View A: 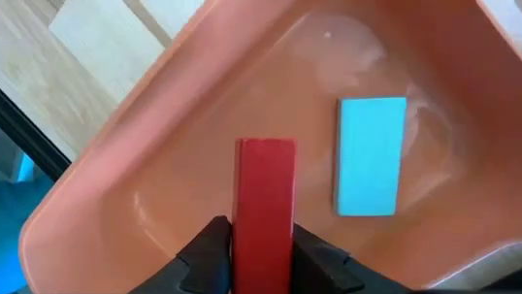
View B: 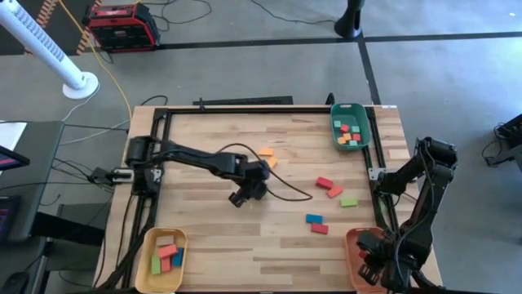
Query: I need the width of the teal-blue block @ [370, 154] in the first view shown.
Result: Something like 1.3 inches.
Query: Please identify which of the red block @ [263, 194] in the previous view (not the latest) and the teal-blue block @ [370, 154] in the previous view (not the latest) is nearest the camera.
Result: I'd say the red block.
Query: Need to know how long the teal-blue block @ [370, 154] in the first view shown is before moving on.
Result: It's about 2.5 inches long.
